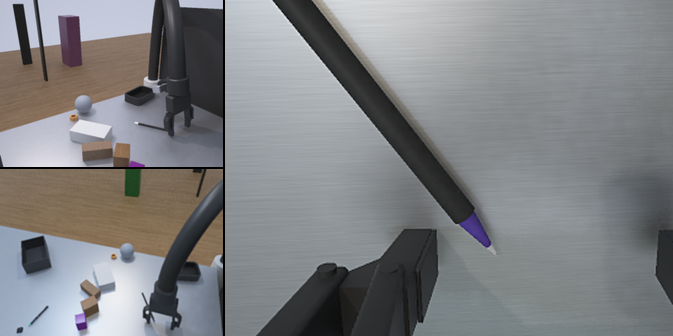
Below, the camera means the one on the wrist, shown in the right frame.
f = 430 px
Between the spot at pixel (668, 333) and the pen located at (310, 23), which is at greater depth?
The spot at pixel (668, 333), it's more distant.
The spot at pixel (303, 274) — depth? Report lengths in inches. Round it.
That's 6 inches.
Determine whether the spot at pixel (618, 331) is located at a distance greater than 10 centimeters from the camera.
Yes
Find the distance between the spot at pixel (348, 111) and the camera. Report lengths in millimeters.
It's about 124 millimeters away.
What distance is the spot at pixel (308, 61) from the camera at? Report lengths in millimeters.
It's about 119 millimeters away.
